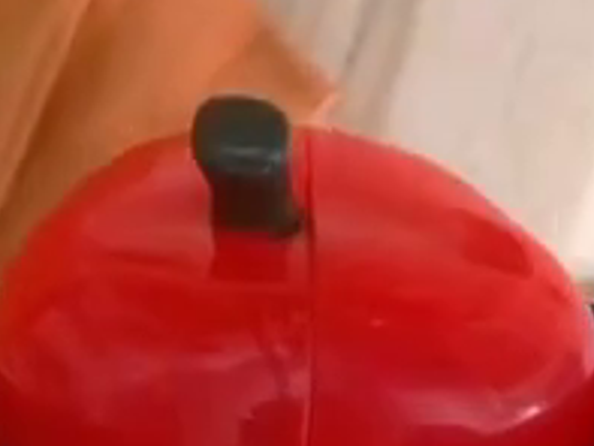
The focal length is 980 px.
Input: What's farther from the viewpoint: the spot at pixel <411, 34> or the red apple at <284, 402>?
(A) the red apple at <284, 402>
(B) the spot at pixel <411, 34>
Output: B
Input: Find the distance between the spot at pixel <43, 387> and the camera.
(A) 8 centimeters
(B) 16 centimeters
Output: A
Input: What's the spatial distance between the spot at pixel <251, 314> and the spot at pixel <514, 408>?
(A) 2 centimeters
(B) 1 centimeter
(C) 5 centimeters
(D) 11 centimeters
Output: A
Input: Find which of the spot at pixel <526, 37> and the spot at pixel <589, 435> lies farther from the camera.
(A) the spot at pixel <526, 37>
(B) the spot at pixel <589, 435>
Output: A
Input: Measure the straight-line distance from the spot at pixel <526, 37> to the spot at pixel <589, 435>.
(A) 16 centimeters
(B) 9 centimeters
Output: B
Input: What's the depth to the spot at pixel <465, 109>?
(A) 27 centimeters
(B) 10 centimeters
(C) 16 centimeters
(D) 6 centimeters
Output: C
Input: Estimate the true distance between the spot at pixel <411, 34> and the red apple at <284, 402>.
(A) 9 centimeters
(B) 21 centimeters
(C) 31 centimeters
(D) 14 centimeters
Output: A
